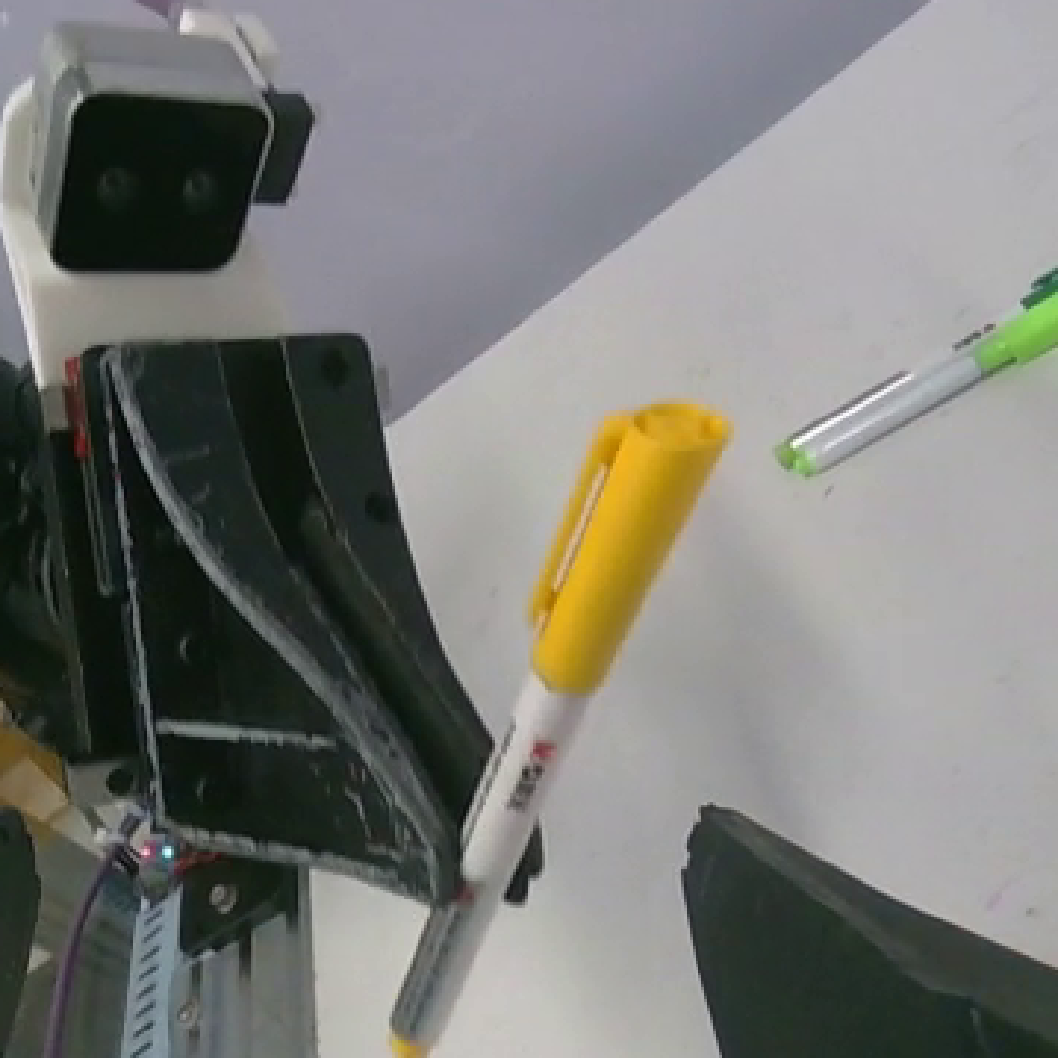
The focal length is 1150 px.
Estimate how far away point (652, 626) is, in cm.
46.6
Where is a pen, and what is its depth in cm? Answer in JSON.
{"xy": [1053, 319], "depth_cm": 40.1}
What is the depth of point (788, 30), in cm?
66.2
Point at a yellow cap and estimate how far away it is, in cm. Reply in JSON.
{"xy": [652, 458], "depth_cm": 13.3}
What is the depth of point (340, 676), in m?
0.201
